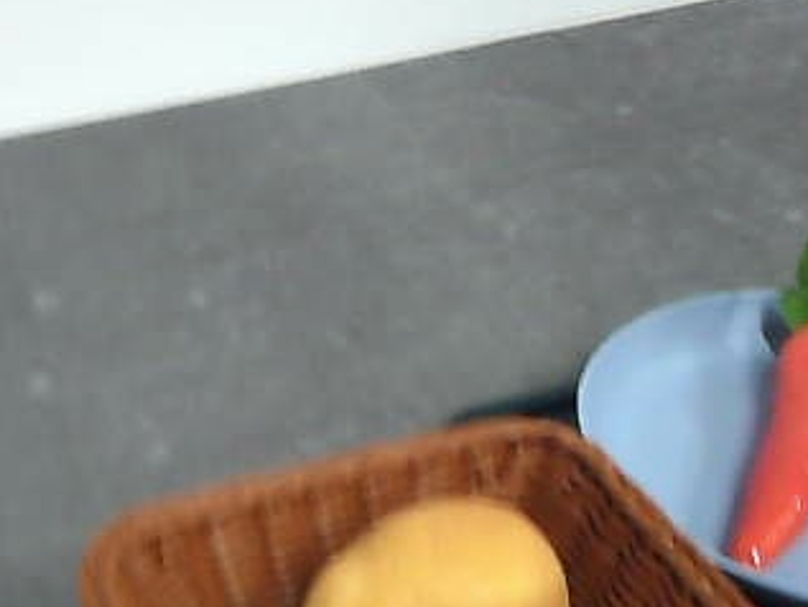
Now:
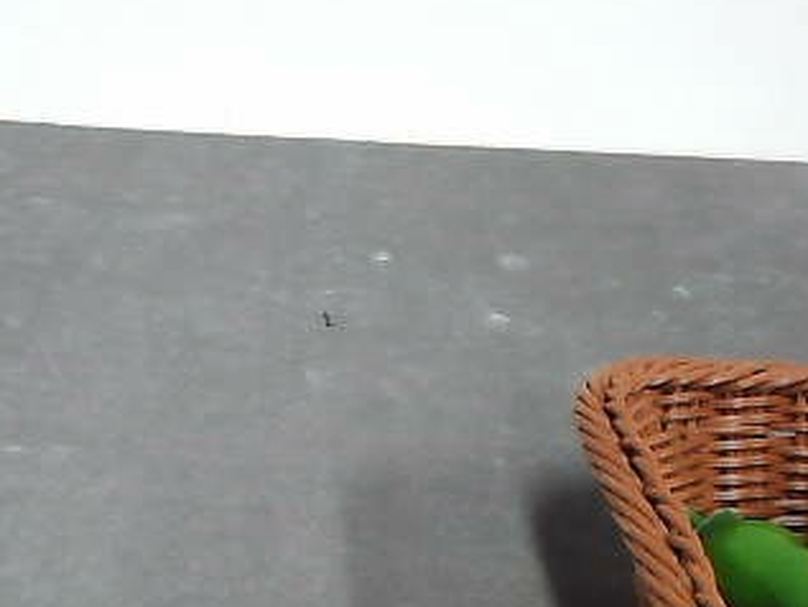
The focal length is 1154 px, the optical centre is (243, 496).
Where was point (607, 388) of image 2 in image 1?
[98, 566]
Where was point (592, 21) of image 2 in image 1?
[64, 2]
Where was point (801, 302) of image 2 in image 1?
[297, 281]
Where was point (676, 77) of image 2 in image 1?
[159, 35]
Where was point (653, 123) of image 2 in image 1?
[152, 80]
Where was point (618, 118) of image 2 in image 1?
[118, 83]
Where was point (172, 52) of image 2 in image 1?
out of view
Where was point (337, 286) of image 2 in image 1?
out of view
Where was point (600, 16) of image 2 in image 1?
out of view
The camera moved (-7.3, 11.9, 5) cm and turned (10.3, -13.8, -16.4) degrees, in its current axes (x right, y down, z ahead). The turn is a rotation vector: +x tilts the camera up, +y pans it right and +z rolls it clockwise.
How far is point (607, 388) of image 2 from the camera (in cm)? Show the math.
Match in image 1: (98, 566)
Lens distortion: small
Without the rotation = (98, 566) rotated by (-10.3, 13.8, 16.4) degrees = (330, 771)
Parallax in y = 771 - 388 = 383 px
Pixels from centre = 771 - 496 = 275 px
Depth = (focal length × move down - pixels from centre × move ahead) / parallax = (1154 × 11.9 - 275 × 5) / 383 = (13732.6 - 1375) / 383 = 12357.6 / 383 = 32.3 cm
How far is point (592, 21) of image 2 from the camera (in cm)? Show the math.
Match in image 1: (64, 2)
Lens distortion: small
Without the rotation = (64, 2) rotated by (-10.3, 13.8, 16.4) degrees = (453, 239)
Parallax in y = 239 - 21 = 218 px
Pixels from centre = 239 - 496 = -257 px
Depth = (focal length × move down - pixels from centre × move ahead) / parallax = (1154 × 11.9 - (-257) × 5) / 218 = (13732.6 - (-1285)) / 218 = 15017.6 / 218 = 68.9 cm
